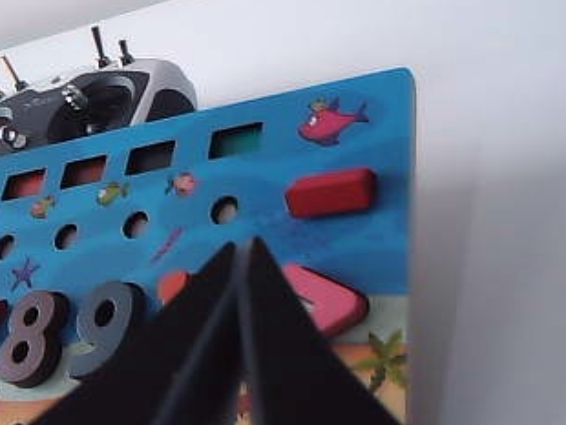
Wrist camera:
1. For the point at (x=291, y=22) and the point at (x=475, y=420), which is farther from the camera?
The point at (x=291, y=22).
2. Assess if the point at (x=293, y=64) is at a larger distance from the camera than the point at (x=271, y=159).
Yes.
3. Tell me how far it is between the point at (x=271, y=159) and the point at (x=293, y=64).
187 millimetres.
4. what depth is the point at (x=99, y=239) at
375 millimetres.
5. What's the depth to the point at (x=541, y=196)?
350 millimetres.
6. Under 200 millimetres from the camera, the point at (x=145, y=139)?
No.
